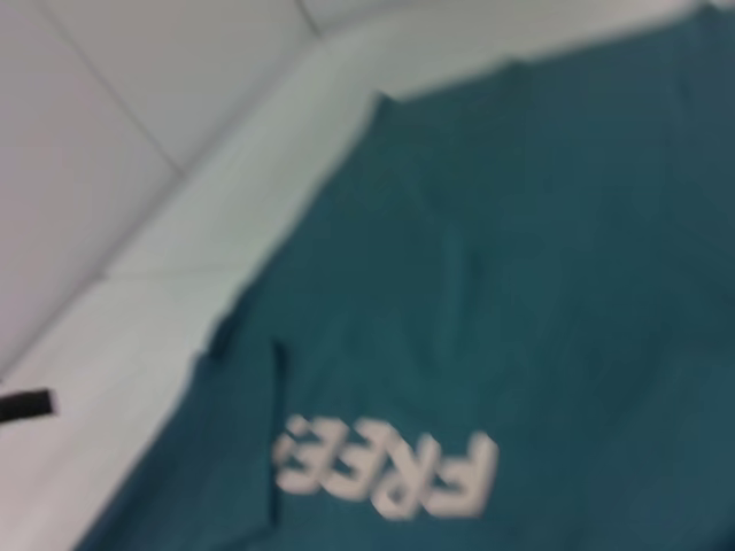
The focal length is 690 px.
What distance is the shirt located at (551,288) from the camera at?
46 centimetres
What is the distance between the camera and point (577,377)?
39 centimetres
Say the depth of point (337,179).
77 centimetres
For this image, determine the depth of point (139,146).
102 centimetres
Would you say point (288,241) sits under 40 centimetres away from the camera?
Nope
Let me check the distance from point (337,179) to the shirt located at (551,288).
37 centimetres
